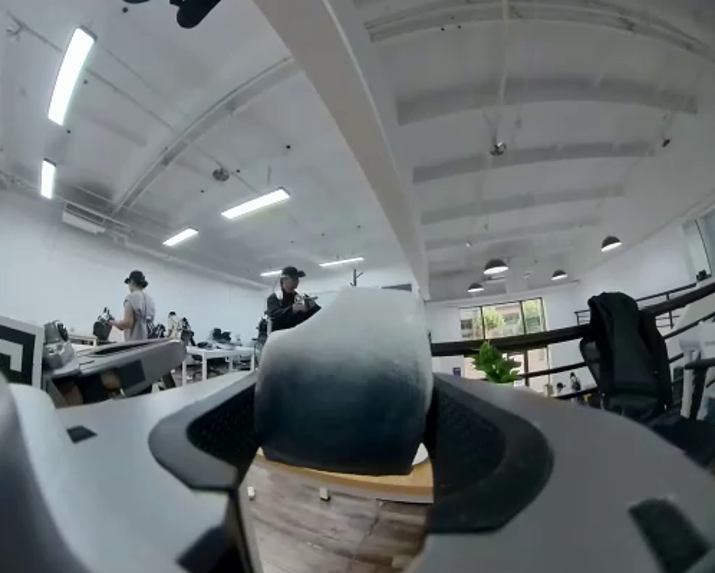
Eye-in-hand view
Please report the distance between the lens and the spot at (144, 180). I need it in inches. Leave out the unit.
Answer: 97.1
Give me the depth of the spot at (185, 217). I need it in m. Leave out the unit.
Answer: 4.090
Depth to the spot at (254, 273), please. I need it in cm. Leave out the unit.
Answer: 674.4
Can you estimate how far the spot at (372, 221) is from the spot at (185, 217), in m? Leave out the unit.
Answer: 4.593
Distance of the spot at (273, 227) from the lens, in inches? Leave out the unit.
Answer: 202.6
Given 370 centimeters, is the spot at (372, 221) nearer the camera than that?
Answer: No.
